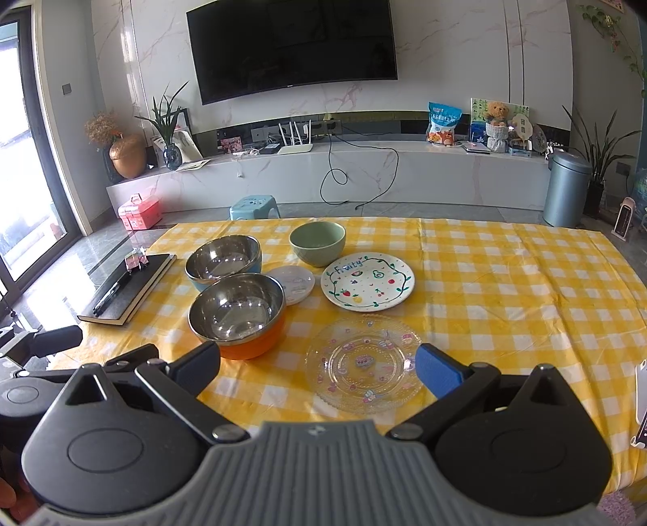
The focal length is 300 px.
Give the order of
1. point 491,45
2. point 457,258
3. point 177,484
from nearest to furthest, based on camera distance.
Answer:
point 177,484, point 457,258, point 491,45

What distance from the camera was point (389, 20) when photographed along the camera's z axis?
1.122m

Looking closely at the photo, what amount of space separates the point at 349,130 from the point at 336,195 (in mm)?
426

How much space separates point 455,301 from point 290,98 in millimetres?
1640

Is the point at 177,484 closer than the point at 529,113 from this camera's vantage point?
Yes

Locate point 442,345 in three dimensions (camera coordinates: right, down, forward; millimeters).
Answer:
(158, 92, 355)

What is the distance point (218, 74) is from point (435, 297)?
70.26 inches

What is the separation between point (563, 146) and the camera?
1.261 m

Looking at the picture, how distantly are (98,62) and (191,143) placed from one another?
1.291 m

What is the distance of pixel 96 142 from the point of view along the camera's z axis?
169.1cm

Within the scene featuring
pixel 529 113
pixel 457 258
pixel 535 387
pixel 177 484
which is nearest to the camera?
pixel 177 484

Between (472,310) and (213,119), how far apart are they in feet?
6.430

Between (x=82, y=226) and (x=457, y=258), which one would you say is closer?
(x=457, y=258)

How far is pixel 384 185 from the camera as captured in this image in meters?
1.559

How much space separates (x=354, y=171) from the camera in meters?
1.551

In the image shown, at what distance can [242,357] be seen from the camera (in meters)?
0.343

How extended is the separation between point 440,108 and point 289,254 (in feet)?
4.720

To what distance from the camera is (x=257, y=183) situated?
1699mm

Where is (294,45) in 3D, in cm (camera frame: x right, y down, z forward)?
(-12.8, -123.2, 130.9)

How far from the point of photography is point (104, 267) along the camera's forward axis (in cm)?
150.9

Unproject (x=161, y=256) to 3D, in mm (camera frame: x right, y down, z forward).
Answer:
(-332, -34, 581)

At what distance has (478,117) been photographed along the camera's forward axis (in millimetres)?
1394

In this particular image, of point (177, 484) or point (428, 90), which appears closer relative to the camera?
point (177, 484)
